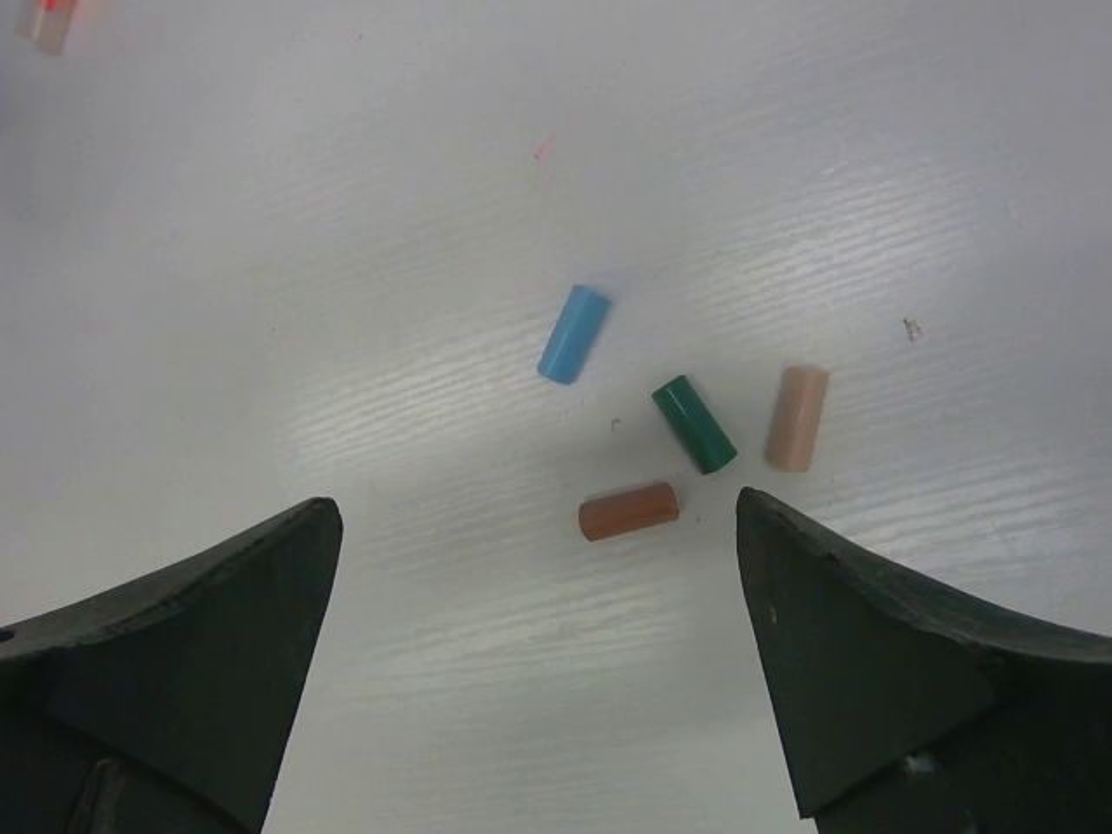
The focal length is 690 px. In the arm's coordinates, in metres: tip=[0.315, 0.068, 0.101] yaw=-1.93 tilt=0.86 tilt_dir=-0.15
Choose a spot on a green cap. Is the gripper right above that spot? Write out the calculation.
Green cap: pixel (688, 416)
Spot straight below the gripper: (600, 471)
Error right in the image: about 0.028 m
Error up in the image: about 0.018 m
Image right, in the arm's axes = (cos(yaw), sin(yaw)) = (cos(-1.93), sin(-1.93)) = (-0.352, -0.936)
Image up, in the arm's axes = (-sin(yaw), cos(yaw)) = (0.936, -0.352)
Move = error right * image right + error up * image up = 0.028 * (-0.352, -0.936) + 0.018 * (0.936, -0.352) = (0.007, -0.033) m
New position = tip + move = (0.315, 0.068) + (0.007, -0.033) = (0.322, 0.035) m
Distance to move = sqrt(0.007^2 + (-0.033)^2) = 0.034 m
Lined up (within 0.02 m)? 0.034 >= 0.02, so no
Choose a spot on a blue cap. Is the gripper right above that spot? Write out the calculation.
Blue cap: pixel (581, 320)
Spot straight below the gripper: (600, 471)
Error right in the image: about -0.004 m
Error up in the image: about 0.049 m
Image right, in the arm's axes = (cos(yaw), sin(yaw)) = (cos(-1.93), sin(-1.93)) = (-0.352, -0.936)
Image up, in the arm's axes = (-sin(yaw), cos(yaw)) = (0.936, -0.352)
Move = error right * image right + error up * image up = -0.004 * (-0.352, -0.936) + 0.049 * (0.936, -0.352) = (0.047, -0.014) m
New position = tip + move = (0.315, 0.068) + (0.047, -0.014) = (0.362, 0.054) m
Distance to move = sqrt(0.047^2 + (-0.014)^2) = 0.049 m
Lined up (within 0.02 m)? 0.049 >= 0.02, so no
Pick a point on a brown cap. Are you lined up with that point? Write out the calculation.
Brown cap: pixel (793, 435)
Spot straight below the gripper: (600, 471)
Error right in the image: about 0.058 m
Error up in the image: about 0.012 m
Image right, in the arm's axes = (cos(yaw), sin(yaw)) = (cos(-1.93), sin(-1.93)) = (-0.352, -0.936)
Image up, in the arm's axes = (-sin(yaw), cos(yaw)) = (0.936, -0.352)
Move = error right * image right + error up * image up = 0.058 * (-0.352, -0.936) + 0.012 * (0.936, -0.352) = (-0.009, -0.059) m
New position = tip + move = (0.315, 0.068) + (-0.009, -0.059) = (0.306, 0.009) m
Distance to move = sqrt((-0.009)^2 + (-0.059)^2) = 0.060 m
Lined up (within 0.02 m)? 0.060 >= 0.02, so no
